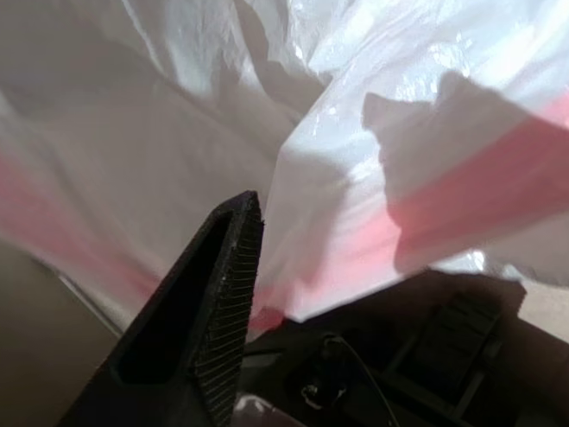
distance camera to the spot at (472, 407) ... 49.7 centimeters
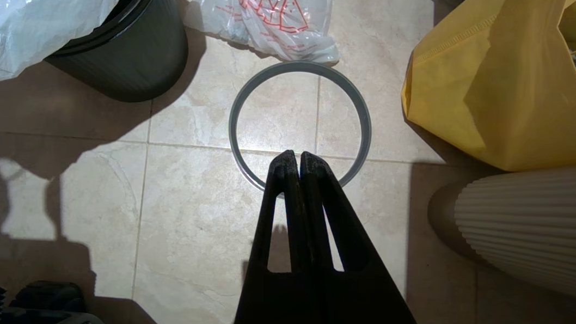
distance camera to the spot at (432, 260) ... 63.6 centimeters
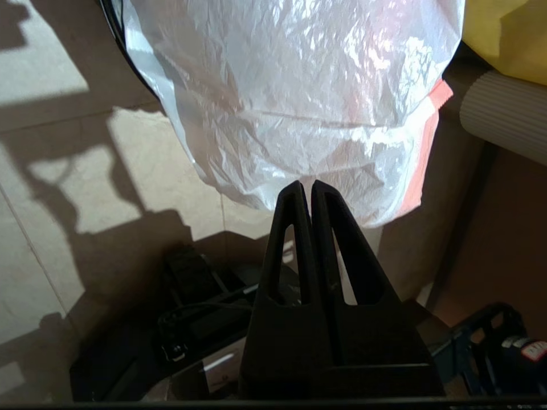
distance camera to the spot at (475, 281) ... 135.6 centimeters
